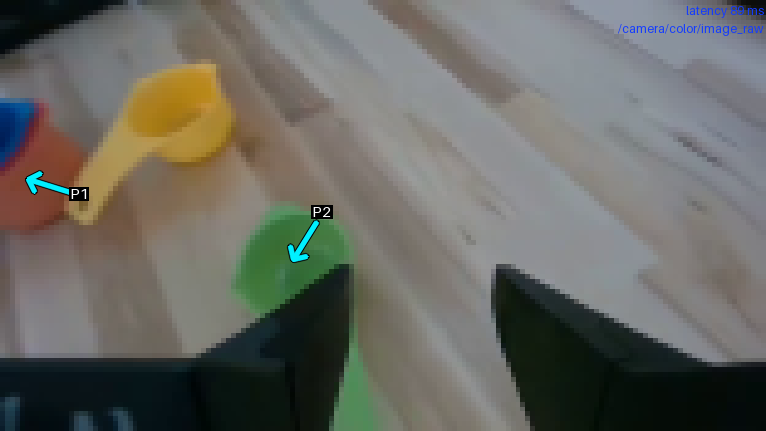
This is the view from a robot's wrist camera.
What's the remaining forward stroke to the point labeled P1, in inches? approximately 6 inches
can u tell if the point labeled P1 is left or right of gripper left
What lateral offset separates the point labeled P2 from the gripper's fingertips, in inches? left 3 inches
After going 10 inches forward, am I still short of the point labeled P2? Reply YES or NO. NO
